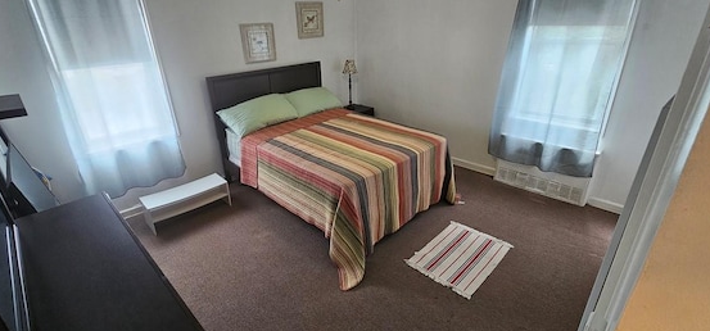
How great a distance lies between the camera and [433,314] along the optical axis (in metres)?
1.93

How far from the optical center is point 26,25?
2048 mm

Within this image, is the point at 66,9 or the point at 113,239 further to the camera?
the point at 66,9

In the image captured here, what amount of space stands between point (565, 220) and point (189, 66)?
352cm

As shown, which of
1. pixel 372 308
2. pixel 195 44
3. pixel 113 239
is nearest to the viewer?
pixel 113 239

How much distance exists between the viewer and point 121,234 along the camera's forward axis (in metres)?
1.22

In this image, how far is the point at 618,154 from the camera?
2.76 metres

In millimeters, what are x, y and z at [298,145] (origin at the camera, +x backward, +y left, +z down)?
(-2669, 472, -166)

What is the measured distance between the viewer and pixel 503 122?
3163 mm

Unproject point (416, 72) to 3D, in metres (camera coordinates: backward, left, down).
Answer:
(-3.77, -0.70, -1.07)

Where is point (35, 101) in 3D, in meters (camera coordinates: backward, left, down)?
(-2.20, 2.29, -0.46)

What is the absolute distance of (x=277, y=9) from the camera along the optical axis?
11.0 feet

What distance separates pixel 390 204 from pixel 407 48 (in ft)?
6.96

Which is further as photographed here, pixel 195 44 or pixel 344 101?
pixel 344 101

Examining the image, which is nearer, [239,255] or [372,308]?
[372,308]

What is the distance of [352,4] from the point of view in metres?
4.01

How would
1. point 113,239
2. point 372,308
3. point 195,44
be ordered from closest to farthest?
point 113,239, point 372,308, point 195,44

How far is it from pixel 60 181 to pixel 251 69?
6.18 ft

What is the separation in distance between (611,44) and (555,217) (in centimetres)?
138

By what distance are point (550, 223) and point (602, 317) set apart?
93.2 inches

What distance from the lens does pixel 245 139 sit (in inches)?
114

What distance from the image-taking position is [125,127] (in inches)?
102

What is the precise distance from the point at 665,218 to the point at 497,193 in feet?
9.58
